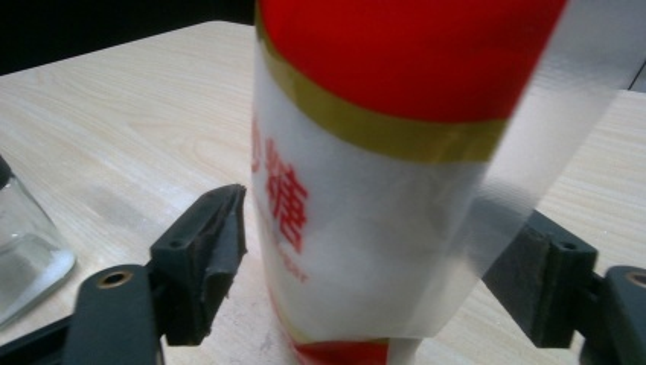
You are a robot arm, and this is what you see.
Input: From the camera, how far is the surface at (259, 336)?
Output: About 15.9 centimeters from the camera.
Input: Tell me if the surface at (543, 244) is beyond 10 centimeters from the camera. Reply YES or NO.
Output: NO
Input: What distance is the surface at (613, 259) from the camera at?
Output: 18.4 centimeters or so.
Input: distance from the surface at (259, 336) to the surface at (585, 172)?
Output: approx 25.4 centimeters
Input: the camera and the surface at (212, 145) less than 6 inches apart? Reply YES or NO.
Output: NO
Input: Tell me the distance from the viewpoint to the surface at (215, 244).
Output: 7.8 centimeters, roughly.
